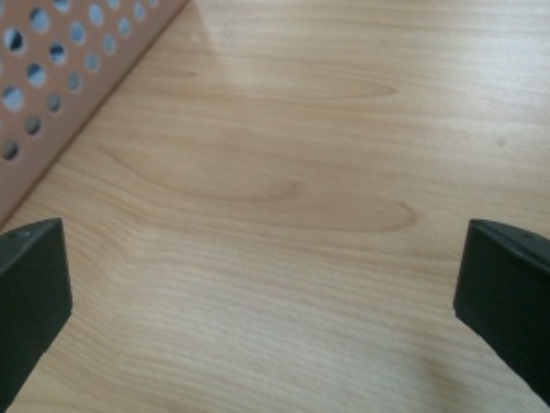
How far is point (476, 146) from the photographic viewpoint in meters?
0.158

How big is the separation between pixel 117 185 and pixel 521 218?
5.87 inches

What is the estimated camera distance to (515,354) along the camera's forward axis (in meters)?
0.078

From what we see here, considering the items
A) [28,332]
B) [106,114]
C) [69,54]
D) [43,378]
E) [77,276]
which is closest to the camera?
[28,332]

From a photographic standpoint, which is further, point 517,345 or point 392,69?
point 392,69

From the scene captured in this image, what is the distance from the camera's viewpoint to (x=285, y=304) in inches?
5.11

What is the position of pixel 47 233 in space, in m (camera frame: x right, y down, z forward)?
(-0.044, 0.005, 0.073)

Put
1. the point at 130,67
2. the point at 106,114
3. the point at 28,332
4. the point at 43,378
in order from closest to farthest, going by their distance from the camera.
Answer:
1. the point at 28,332
2. the point at 43,378
3. the point at 106,114
4. the point at 130,67

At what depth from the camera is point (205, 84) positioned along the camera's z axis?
199 millimetres

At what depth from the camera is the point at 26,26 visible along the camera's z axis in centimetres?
14.7

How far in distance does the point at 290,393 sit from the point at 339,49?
159mm

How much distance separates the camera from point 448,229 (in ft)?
0.458

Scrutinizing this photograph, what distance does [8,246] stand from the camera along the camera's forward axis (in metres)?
0.067

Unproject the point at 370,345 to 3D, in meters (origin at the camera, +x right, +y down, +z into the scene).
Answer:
(0.027, 0.040, 0.120)

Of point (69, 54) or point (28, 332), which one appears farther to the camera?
point (69, 54)

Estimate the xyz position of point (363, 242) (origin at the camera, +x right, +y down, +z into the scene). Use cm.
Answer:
(2.9, 1.2, 14.0)

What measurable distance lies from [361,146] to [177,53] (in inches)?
4.71

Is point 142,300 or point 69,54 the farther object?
point 69,54

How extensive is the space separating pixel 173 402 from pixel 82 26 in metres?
0.162

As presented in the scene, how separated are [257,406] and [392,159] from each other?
3.93 inches

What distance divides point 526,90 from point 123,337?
179mm

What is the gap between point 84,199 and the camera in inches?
6.47

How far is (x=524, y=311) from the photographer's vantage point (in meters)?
0.075
